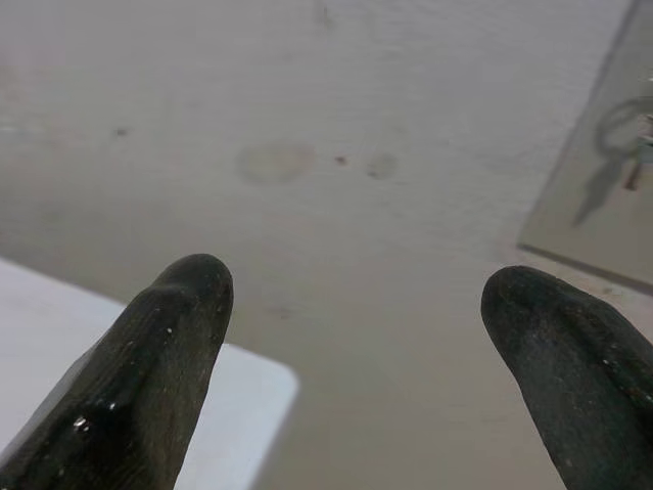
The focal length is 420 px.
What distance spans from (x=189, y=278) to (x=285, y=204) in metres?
0.327

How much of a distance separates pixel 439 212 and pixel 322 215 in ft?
0.365

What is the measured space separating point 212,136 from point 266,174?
2.53 inches

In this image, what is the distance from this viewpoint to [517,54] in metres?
0.321

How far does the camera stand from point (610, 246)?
0.350 meters

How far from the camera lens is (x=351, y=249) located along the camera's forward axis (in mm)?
410

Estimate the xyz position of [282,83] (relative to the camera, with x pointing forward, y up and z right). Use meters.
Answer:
(0.370, 0.145, -0.039)

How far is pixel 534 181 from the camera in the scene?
1.145 feet

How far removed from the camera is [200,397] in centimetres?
8.3

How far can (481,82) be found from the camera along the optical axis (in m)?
0.334

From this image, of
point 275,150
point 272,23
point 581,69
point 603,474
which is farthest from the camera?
point 275,150

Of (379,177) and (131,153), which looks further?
(131,153)

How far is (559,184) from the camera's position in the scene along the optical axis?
0.345 metres

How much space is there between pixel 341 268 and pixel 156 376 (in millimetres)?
359

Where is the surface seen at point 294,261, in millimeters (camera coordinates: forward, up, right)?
(428, -17, -32)

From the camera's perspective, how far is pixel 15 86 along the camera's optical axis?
433 millimetres

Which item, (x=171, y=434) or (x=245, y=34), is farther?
(x=245, y=34)

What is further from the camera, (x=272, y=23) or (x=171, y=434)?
(x=272, y=23)

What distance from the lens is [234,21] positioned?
36.1 cm

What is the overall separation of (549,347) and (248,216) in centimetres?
37.0

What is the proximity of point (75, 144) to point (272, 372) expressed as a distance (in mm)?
328

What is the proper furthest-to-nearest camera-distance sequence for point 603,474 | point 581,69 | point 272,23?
point 272,23
point 581,69
point 603,474

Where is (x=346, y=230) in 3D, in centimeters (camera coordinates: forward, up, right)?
(40.4, 1.4, 2.0)
